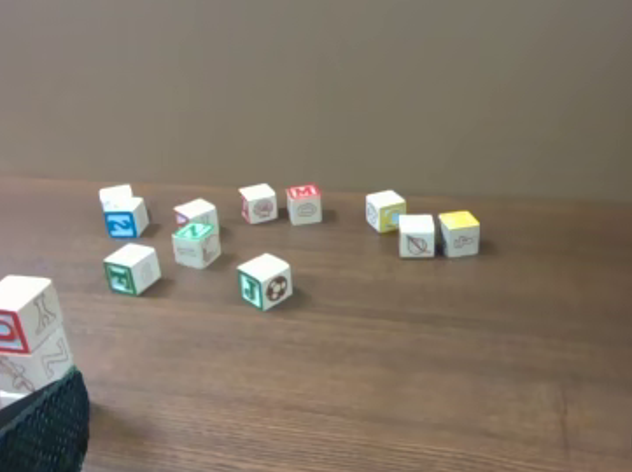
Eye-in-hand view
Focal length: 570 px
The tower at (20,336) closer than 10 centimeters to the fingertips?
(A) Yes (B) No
B
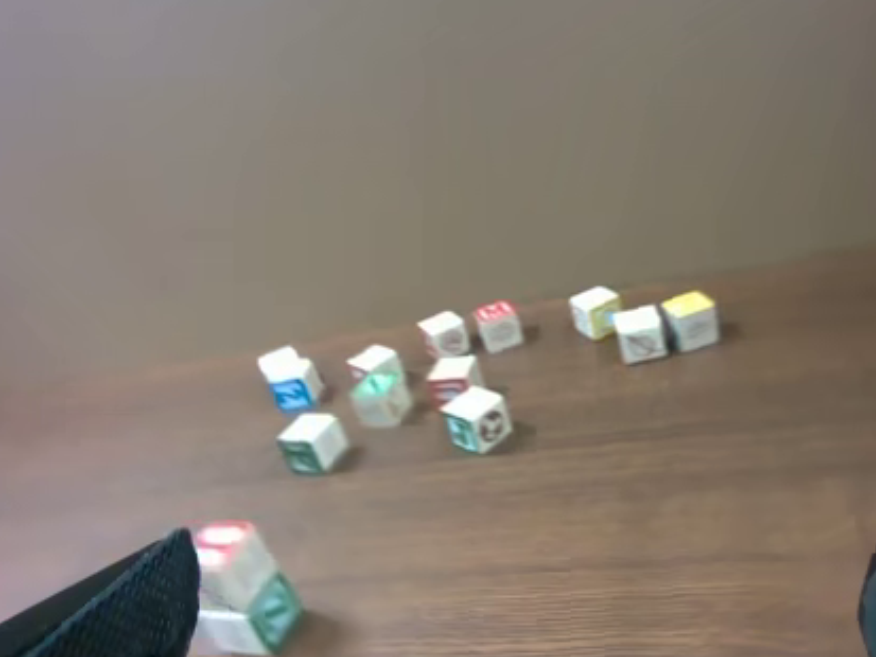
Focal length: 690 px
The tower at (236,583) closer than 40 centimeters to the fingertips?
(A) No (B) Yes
B
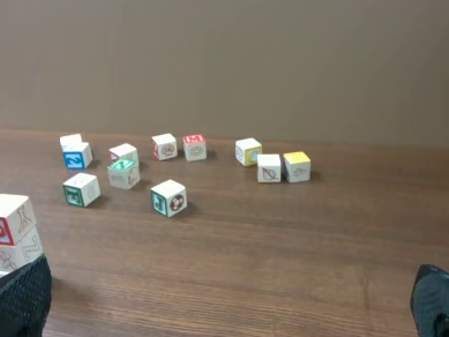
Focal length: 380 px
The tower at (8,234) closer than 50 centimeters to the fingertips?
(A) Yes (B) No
A
